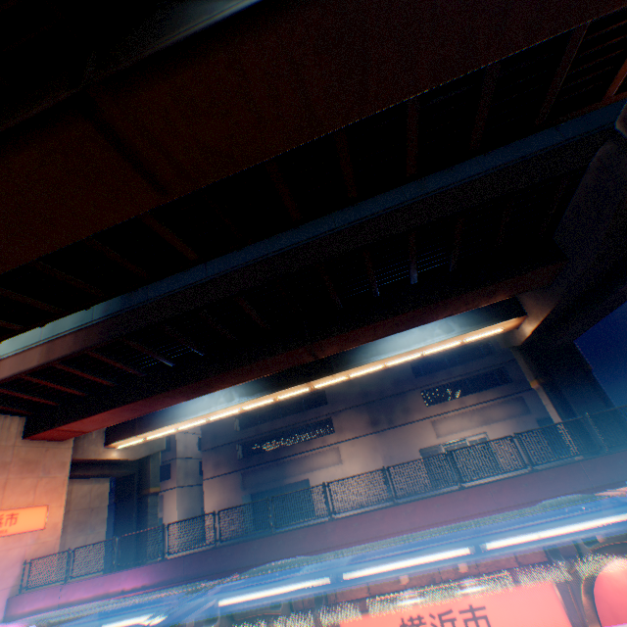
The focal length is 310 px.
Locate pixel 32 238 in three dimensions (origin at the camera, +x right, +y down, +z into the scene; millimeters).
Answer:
(-5690, -1519, 6355)

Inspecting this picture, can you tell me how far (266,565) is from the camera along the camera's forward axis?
24.5 ft

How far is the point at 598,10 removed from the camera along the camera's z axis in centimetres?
506

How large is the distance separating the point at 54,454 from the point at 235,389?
1038 centimetres

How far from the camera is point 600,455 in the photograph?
1041cm

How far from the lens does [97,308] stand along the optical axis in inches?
548

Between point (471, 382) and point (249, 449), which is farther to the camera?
point (249, 449)

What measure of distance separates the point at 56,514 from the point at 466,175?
25.6m

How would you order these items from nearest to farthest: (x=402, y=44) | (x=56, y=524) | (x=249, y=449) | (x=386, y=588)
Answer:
1. (x=402, y=44)
2. (x=386, y=588)
3. (x=56, y=524)
4. (x=249, y=449)

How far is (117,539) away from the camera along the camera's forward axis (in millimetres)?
14125

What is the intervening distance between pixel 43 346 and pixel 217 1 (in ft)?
50.6

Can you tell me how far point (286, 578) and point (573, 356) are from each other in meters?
22.3

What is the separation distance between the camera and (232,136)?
5496 millimetres

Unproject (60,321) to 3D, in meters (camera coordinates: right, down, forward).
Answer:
(-11.51, 0.38, 14.24)

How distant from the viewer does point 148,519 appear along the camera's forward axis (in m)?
23.4

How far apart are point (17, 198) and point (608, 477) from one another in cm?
1714

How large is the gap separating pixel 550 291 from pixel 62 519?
27542mm

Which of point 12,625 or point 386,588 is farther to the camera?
point 386,588

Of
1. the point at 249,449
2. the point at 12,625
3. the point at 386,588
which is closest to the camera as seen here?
the point at 12,625

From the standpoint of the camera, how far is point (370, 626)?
32.8 feet

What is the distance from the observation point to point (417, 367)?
1336 inches

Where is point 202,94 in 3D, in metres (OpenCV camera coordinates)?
(-1.72, -3.38, 4.84)

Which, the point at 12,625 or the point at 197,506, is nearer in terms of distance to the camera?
the point at 12,625
